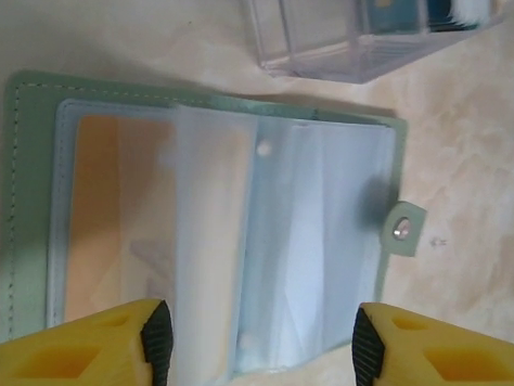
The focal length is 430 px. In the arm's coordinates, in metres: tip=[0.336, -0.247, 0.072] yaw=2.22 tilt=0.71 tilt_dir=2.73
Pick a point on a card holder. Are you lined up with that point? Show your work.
Card holder: at (211, 229)
Spot straight below the gripper: (159, 253)
Offset right in the image ~ 0.019 m
Offset up in the image ~ 0.005 m
Image right, in the arm's axes = (cos(yaw), sin(yaw)) = (cos(2.22), sin(2.22)) = (-0.605, 0.797)
Image up, in the arm's axes = (-sin(yaw), cos(yaw)) = (-0.797, -0.605)
Move = offset right * image right + offset up * image up = 0.019 * (-0.605, 0.797) + 0.005 * (-0.797, -0.605) = (-0.015, 0.012) m
Target = tip + move = (0.336, -0.247) + (-0.015, 0.012) = (0.321, -0.235) m
Length of the move = sqrt((-0.015)**2 + 0.012**2) = 0.019 m
Lined up (within 0.02 m)? 0.019 < 0.02, so yes
